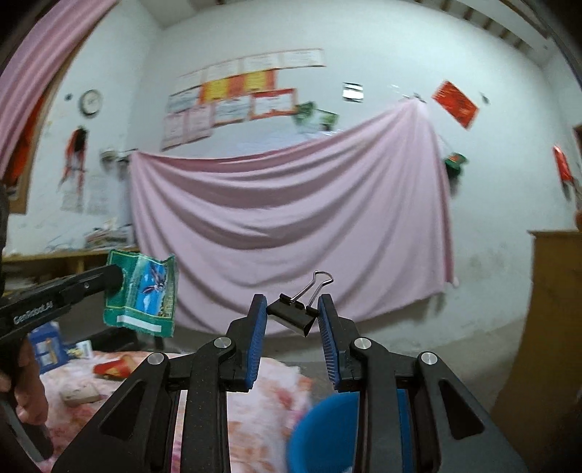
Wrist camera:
depth margin pixel (249, 115) over pixel (237, 397):
903 millimetres
sensor-to-black binder clip at pixel (293, 316) distance:
107 millimetres
the blue bin at pixel (323, 433) depth from viewpoint:
257 millimetres
greater camera distance (pixel (331, 406), pixel (164, 239)):
Pixel (164, 239)
pixel (343, 188) distance from lens:
1056 millimetres
pixel (432, 106) camera depth:
1010 millimetres
